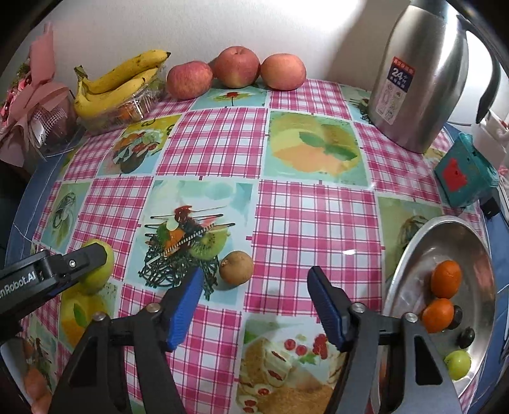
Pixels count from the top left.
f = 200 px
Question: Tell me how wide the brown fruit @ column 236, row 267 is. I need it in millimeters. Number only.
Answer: 27

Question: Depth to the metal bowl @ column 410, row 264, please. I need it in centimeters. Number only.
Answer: 13.3

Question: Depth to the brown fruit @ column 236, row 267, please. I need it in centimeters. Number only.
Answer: 13.9

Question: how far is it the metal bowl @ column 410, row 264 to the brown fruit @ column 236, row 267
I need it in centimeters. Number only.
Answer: 15.7

